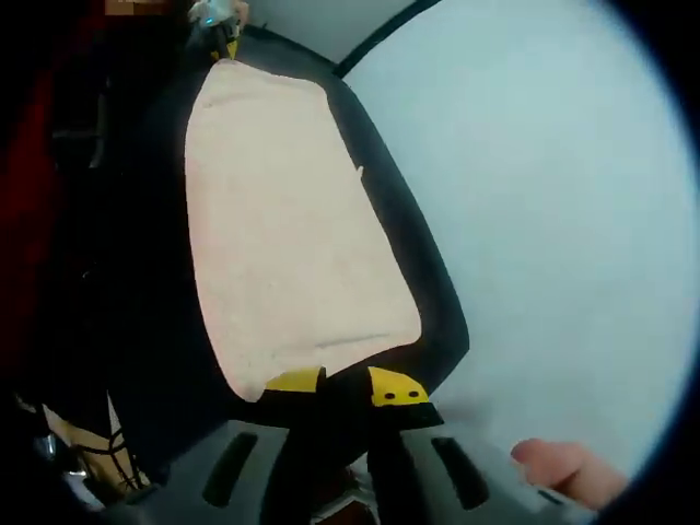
<question>Tell me the distance from the viewpoint to point 298,382. Answer in centimeters. Just the number.</question>
<answer>9.1</answer>
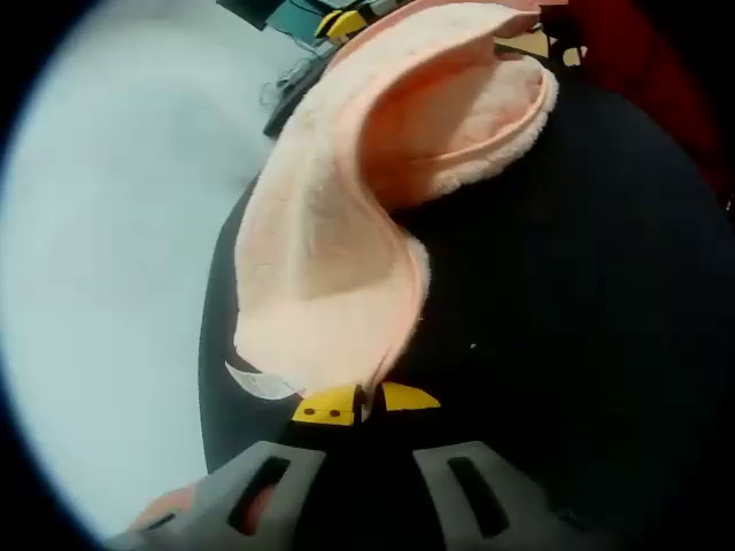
<question>Tell me the distance from the viewpoint to point 317,278. Answer in centimeters. Just the number.</question>
<answer>14.6</answer>
